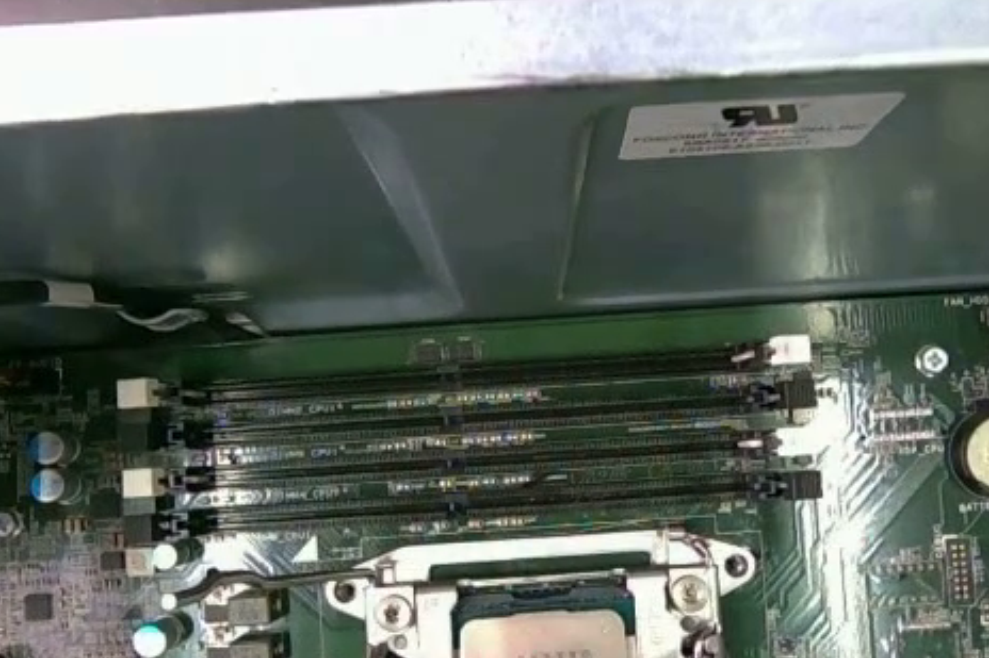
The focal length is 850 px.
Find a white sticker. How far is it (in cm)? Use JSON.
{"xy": [819, 122], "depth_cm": 9.6}
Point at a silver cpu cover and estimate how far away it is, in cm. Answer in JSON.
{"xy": [625, 639], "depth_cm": 19.7}
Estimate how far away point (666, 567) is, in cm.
19.8
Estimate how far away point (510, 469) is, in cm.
20.3
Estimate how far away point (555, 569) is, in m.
0.201
